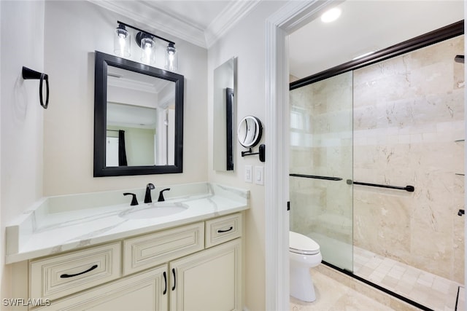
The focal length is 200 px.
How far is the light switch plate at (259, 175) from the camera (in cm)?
134.0
